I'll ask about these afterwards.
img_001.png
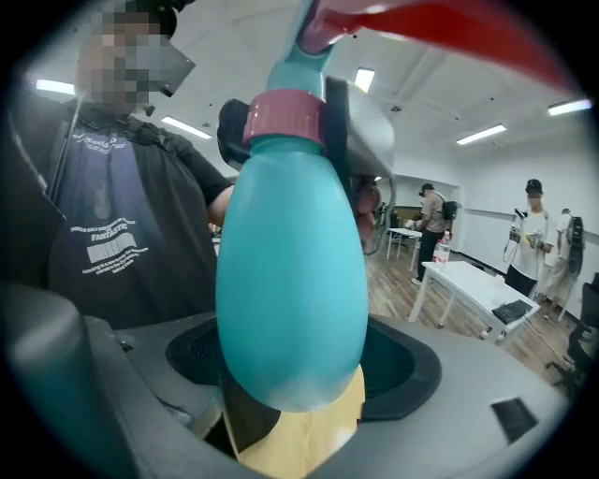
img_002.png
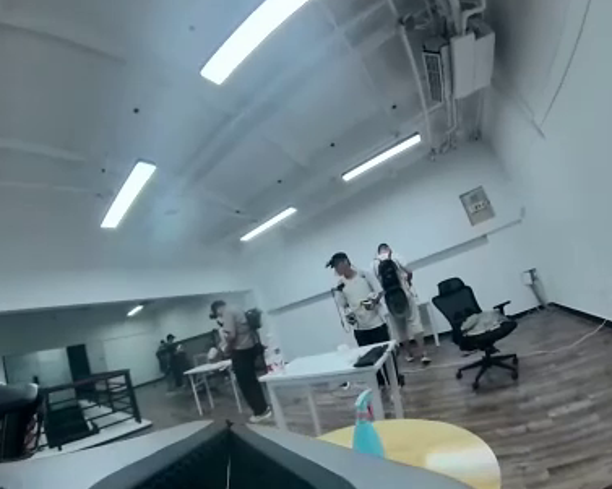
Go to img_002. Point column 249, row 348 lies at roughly 121in from the camera.
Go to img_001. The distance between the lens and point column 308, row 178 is 4in.
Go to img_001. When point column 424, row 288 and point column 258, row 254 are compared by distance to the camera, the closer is point column 258, row 254.
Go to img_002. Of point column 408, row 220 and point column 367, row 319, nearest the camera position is point column 367, row 319.
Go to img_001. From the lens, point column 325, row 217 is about 4in away.
